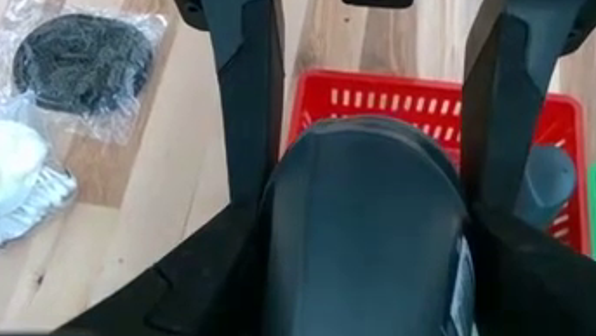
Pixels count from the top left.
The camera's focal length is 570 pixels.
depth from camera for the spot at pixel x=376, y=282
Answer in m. 0.077 m.
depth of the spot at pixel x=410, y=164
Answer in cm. 8.8 cm.
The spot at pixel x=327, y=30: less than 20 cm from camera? No.
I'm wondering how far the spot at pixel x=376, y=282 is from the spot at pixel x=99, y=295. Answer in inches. 11.4 in.
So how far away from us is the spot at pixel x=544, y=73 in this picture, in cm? 11.1 cm.
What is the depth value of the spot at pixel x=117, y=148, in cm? 36.3 cm.
